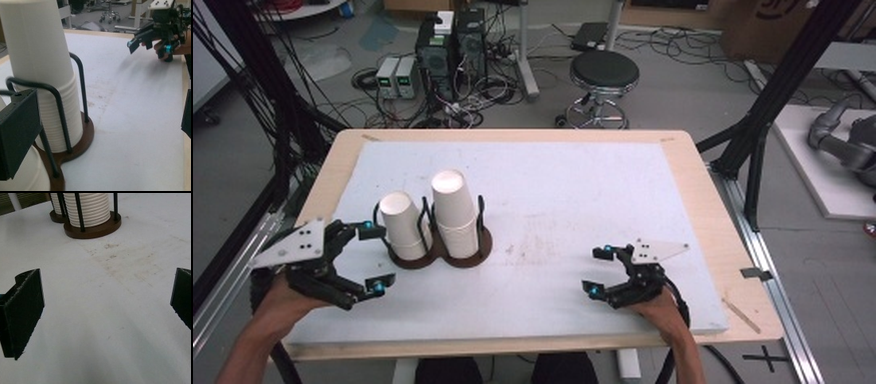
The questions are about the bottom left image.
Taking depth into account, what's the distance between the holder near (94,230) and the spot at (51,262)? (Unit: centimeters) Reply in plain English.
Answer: approx 9.1 cm
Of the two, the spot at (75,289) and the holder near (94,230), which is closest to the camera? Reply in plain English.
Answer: the spot at (75,289)
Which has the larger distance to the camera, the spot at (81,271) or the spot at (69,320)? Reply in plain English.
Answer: It's the spot at (81,271).
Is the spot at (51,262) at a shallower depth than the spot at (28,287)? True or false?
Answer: False
